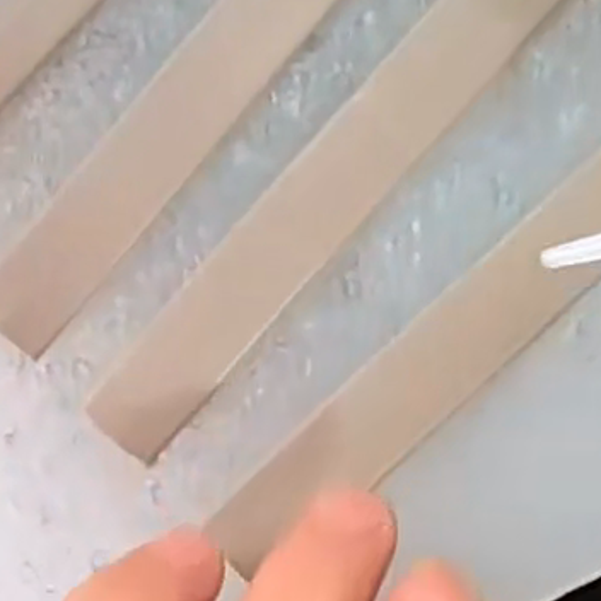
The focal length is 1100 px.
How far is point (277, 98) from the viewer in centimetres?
18.5

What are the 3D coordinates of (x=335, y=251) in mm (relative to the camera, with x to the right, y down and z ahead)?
(6, -8, 186)

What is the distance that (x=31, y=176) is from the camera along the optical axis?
7.23 inches

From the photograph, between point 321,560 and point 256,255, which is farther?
point 256,255

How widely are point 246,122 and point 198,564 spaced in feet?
0.236

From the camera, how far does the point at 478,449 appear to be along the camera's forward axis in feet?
0.621

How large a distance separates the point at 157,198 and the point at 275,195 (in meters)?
0.020

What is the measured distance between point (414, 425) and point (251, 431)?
0.027 m

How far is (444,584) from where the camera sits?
155 mm

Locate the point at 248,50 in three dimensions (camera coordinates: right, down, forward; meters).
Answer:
(-0.009, -0.042, 0.183)

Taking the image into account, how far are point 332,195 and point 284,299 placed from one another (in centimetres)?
1.9

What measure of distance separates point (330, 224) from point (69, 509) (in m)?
0.065

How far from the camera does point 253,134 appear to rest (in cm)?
18.5

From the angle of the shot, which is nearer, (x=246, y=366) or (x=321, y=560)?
(x=321, y=560)

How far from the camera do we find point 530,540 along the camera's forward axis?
0.190 m

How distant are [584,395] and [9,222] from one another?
100 mm

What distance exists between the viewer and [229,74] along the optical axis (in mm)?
183

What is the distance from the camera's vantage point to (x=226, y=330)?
185mm

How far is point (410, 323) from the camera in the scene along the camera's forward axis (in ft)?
0.617

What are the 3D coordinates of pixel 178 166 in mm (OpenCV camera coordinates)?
(-21, -23, 184)
